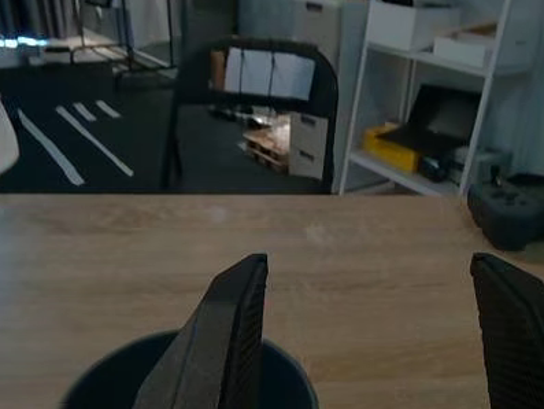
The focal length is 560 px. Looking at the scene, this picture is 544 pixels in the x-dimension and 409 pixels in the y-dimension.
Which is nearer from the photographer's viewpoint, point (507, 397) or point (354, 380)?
point (507, 397)

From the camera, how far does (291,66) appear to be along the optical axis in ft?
4.330

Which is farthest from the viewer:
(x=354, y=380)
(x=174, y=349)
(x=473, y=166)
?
(x=473, y=166)

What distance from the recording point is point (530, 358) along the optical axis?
77 mm

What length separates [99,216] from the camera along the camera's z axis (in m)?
0.499

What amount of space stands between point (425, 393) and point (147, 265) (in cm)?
22.2

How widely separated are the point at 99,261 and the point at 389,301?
0.714ft

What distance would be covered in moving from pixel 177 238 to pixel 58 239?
9.4cm

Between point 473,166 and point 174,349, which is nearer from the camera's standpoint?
point 174,349

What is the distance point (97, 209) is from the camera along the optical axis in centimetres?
51.2

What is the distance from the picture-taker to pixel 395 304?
0.386 metres

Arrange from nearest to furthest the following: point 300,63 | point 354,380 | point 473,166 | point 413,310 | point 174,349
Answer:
point 174,349, point 354,380, point 413,310, point 300,63, point 473,166

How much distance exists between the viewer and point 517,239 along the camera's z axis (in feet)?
1.484

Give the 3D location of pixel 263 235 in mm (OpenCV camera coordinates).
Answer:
(-7, 27, 475)

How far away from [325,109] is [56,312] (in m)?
1.040

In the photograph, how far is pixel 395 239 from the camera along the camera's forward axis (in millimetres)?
476

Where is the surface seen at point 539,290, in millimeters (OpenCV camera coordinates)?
(42, 13, 85)

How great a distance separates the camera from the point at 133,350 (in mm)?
239

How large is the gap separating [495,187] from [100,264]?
0.340 m

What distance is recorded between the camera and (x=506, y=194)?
47.8cm

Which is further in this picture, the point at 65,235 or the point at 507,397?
the point at 65,235

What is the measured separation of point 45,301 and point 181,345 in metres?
0.339

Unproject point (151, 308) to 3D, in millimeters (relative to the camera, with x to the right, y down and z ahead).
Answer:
(-80, 69, 379)
